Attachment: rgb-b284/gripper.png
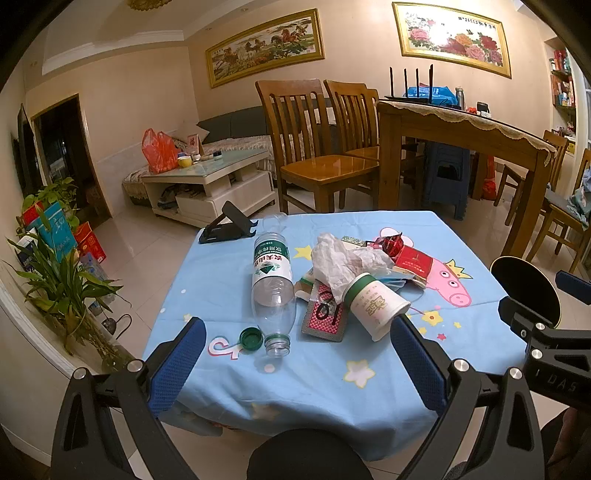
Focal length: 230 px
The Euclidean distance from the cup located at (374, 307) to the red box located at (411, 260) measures 16.1 cm.
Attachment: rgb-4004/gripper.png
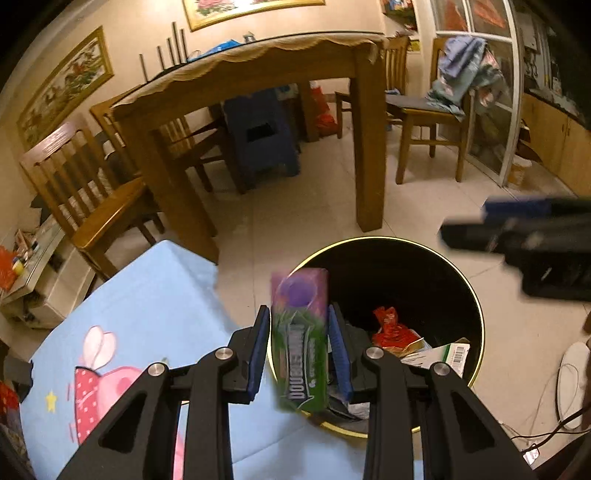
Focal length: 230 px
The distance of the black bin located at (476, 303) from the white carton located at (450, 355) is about 6.6 cm.
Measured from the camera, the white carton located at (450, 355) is 19.0 cm away.
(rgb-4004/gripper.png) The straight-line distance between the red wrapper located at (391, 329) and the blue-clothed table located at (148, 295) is 38.4 cm.
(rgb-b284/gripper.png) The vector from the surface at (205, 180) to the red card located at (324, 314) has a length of 120.6 cm.
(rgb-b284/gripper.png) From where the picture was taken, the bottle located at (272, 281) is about 31.2 cm away.
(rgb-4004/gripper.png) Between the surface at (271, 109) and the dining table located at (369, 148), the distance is 73.0 cm.
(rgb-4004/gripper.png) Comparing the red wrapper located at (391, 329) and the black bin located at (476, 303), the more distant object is the red wrapper.
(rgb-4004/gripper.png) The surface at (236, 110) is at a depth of 102.8 cm.
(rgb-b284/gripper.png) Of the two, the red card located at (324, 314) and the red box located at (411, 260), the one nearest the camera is the red card.
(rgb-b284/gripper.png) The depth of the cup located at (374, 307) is 24.2 cm.
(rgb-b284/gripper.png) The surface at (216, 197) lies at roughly 135.9 cm from the camera.
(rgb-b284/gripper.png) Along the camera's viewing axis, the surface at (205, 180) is 121.7 cm out.
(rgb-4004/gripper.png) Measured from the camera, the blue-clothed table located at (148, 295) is 25.2 cm away.
